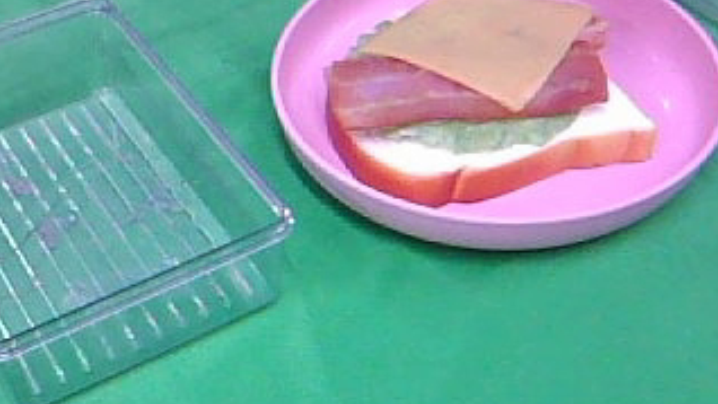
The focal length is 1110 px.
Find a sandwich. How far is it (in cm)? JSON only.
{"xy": [479, 95], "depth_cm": 50.9}
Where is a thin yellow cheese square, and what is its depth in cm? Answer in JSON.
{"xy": [495, 44], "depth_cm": 53.4}
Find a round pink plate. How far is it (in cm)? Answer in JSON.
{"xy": [664, 57], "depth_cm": 54.9}
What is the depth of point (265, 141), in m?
0.545
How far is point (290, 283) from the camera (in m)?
0.483
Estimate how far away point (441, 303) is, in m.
0.472
